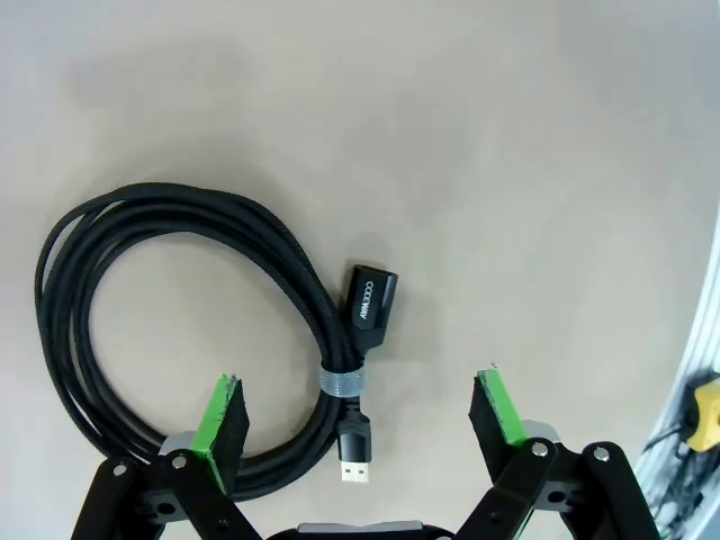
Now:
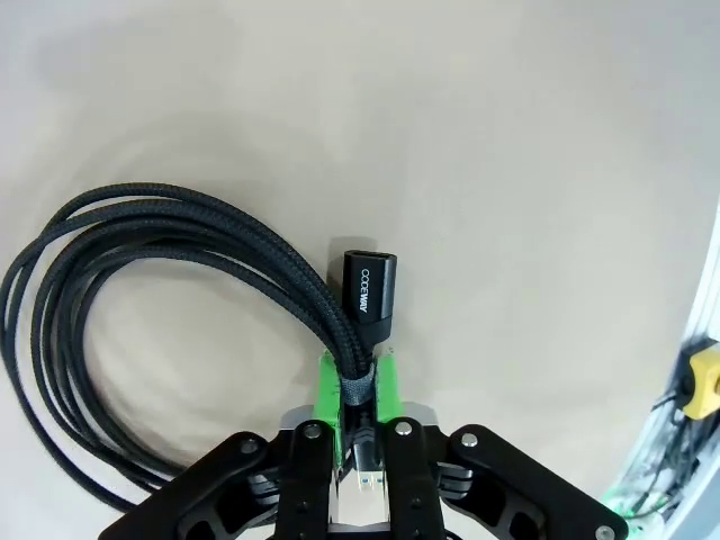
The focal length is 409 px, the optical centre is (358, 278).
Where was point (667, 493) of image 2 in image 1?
[670, 525]
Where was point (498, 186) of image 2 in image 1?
[510, 213]
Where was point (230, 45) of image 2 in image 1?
[280, 78]
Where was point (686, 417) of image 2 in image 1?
[691, 450]
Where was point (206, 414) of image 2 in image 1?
hidden
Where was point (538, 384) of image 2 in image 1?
[542, 399]
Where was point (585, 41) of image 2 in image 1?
[591, 84]
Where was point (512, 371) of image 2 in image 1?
[518, 385]
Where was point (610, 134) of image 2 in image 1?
[612, 169]
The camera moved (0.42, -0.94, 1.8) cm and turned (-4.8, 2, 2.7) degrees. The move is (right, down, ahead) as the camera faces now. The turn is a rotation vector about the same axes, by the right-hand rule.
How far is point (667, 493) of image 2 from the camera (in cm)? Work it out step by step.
In image 1: (670, 525)
Lens distortion: too large to triangulate
Depth ~ 43.6 cm
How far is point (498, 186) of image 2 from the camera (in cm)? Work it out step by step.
In image 1: (510, 213)
Lens distortion: too large to triangulate
Depth ~ 14.4 cm
